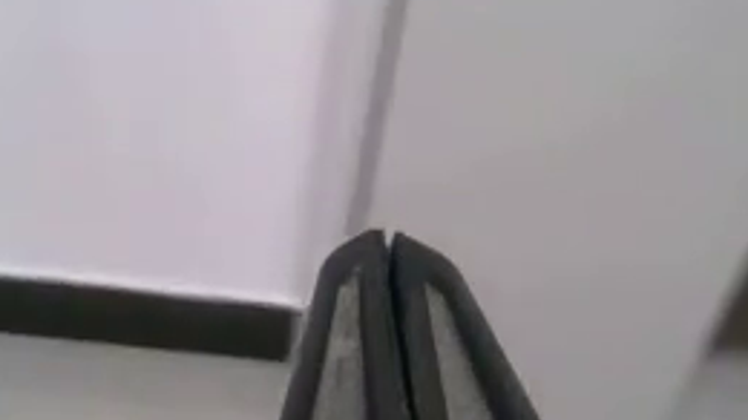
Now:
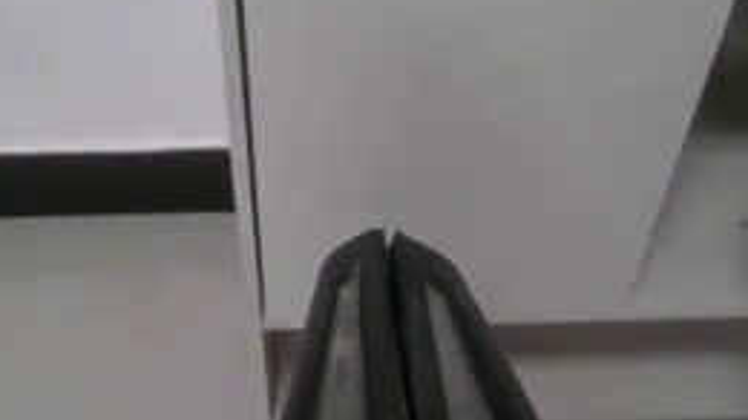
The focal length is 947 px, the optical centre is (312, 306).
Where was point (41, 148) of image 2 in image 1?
[110, 281]
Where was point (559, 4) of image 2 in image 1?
[622, 233]
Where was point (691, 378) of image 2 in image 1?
out of view
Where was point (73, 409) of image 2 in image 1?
out of view
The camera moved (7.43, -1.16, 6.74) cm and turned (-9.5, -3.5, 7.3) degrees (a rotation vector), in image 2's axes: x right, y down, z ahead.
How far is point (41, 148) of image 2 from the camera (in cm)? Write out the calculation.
Same point in image 1: (110, 281)
Lens distortion: small
With the camera's turn undone = (110, 281) rotated by (9.5, 3.5, -7.3) degrees = (155, 146)
Parallax in x = 155 - 41 = 114 px
Pixels from centre = 155 - 312 = -157 px
Depth = (focal length * move right - pixels from centre * move ahead) / parallax = (947 * 7.43 - (-157) * 6.74) / 114 = (7036.21 - (-1058.18)) / 114 = 8094.39 / 114 = 71.0 cm
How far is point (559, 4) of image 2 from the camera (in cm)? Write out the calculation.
Same point in image 1: (622, 233)
Lens distortion: small
With the camera's turn undone = (622, 233) rotated by (9.5, 3.5, -7.3) degrees = (675, 23)
Parallax in x = 675 - 559 = 116 px
Pixels from centre = 675 - 312 = 363 px
Depth = (focal length * move right - pixels from centre * move ahead) / parallax = (947 * 7.43 - 363 * 6.74) / 116 = (7036.21 - 2446.62) / 116 = 4589.59 / 116 = 39.6 cm
